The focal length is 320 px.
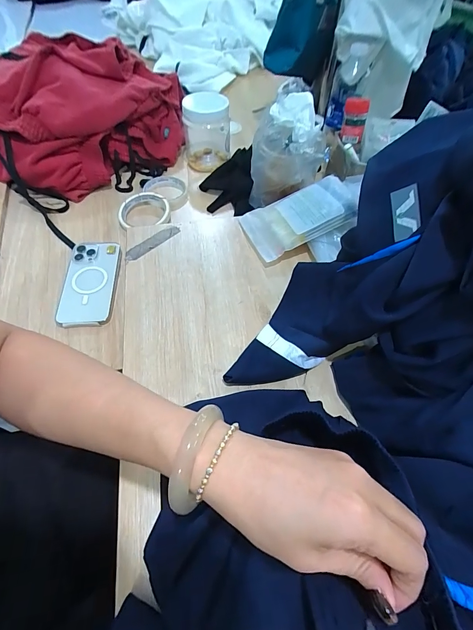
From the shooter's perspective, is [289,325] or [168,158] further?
[168,158]

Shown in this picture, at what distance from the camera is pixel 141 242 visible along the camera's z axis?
0.524m

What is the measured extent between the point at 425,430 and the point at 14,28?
1973 millimetres

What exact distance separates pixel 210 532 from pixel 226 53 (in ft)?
3.876

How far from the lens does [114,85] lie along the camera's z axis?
24.94 inches

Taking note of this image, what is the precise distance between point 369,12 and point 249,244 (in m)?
0.459

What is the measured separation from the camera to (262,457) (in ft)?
0.649

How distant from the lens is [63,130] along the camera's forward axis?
587 mm

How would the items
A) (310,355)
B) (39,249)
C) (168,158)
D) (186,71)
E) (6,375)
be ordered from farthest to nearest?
1. (186,71)
2. (168,158)
3. (39,249)
4. (310,355)
5. (6,375)

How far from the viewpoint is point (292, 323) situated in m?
0.413

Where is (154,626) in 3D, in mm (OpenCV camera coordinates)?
(-66, 251, 262)

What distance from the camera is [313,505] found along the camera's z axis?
0.172 m

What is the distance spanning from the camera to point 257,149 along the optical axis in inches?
20.59

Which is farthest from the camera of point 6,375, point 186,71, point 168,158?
point 186,71

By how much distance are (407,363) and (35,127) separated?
70.9cm

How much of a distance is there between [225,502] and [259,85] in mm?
1116

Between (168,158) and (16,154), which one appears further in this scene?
(168,158)

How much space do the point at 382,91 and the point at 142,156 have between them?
520 millimetres

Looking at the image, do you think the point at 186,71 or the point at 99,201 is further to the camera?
the point at 186,71

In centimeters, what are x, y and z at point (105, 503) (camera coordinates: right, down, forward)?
(-15.1, 21.8, 37.6)

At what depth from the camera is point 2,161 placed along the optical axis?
610 millimetres

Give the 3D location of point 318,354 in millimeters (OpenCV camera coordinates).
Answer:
(101, 49, 401)

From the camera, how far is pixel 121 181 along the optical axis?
67.3cm
